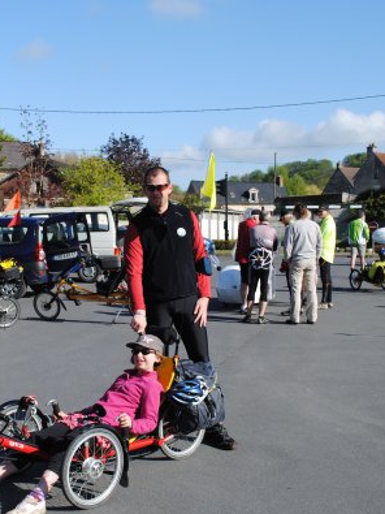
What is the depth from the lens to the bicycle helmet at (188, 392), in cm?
546.9
